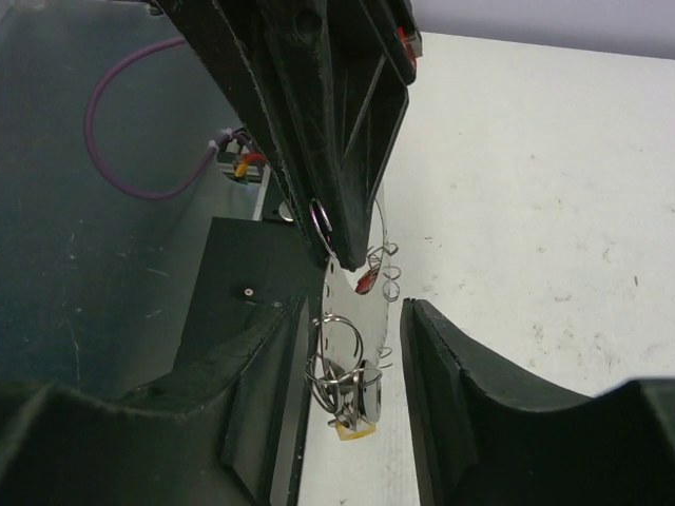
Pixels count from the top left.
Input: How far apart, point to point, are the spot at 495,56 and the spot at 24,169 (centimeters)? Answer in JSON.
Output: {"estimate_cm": 64.1}
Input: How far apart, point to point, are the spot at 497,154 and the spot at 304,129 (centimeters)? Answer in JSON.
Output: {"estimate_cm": 48.7}
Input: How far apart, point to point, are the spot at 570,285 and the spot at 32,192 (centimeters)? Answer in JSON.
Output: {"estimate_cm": 61.4}
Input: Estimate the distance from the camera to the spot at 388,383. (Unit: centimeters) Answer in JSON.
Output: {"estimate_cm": 43.9}
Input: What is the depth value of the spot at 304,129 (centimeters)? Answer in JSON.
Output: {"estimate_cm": 14.8}
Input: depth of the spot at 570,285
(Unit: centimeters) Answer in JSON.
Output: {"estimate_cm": 49.0}
